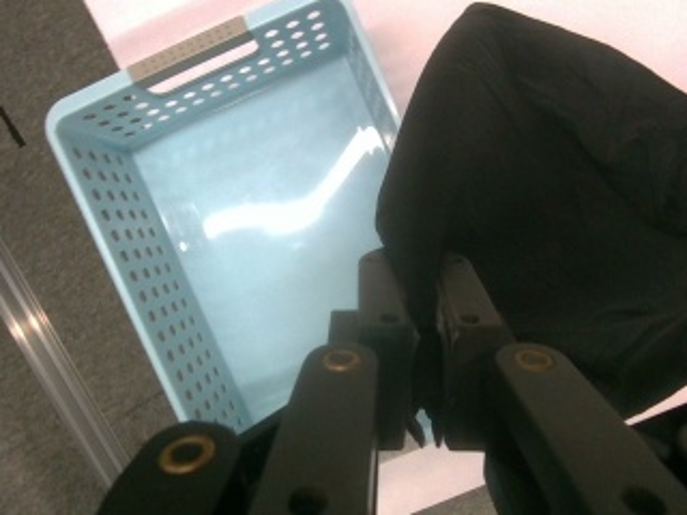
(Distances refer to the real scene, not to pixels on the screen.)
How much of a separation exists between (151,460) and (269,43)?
1.007 feet

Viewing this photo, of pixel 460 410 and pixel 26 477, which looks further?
pixel 26 477

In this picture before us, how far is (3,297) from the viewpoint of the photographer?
3.470 feet

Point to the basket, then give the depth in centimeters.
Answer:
(235, 204), 37.7 centimeters

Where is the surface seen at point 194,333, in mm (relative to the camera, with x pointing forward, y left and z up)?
(362, 114, -58)

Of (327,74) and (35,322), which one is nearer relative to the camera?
(327,74)

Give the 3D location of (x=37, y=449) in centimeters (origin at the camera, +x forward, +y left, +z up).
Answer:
(108.5, 69.4, -43.7)

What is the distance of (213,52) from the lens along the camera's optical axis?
0.297 meters

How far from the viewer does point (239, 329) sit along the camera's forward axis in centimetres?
38.6

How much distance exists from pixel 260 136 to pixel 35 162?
3.035 feet

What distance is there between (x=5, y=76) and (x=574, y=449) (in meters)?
1.320

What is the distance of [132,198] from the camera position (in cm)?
35.4

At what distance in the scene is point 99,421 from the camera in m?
1.069

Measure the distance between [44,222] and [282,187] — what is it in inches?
36.33

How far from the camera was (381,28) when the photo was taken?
14.24 inches

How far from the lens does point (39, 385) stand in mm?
1072

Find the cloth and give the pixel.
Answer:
[578, 215]

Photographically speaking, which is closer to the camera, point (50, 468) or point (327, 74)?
point (327, 74)

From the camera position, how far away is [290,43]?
12.70 inches
